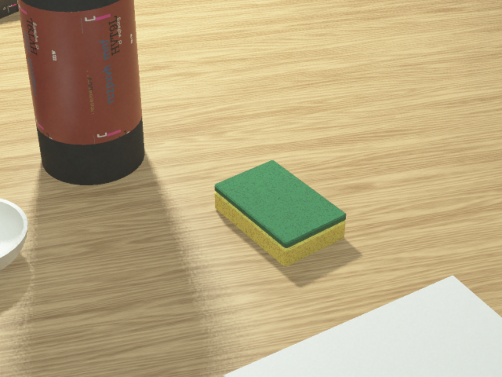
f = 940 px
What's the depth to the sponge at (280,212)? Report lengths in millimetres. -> 709
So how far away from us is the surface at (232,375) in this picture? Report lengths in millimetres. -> 515
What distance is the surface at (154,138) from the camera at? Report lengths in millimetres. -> 835
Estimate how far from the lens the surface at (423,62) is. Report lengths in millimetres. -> 952
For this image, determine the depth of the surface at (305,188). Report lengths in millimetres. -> 734
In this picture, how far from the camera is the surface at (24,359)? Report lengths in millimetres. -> 619
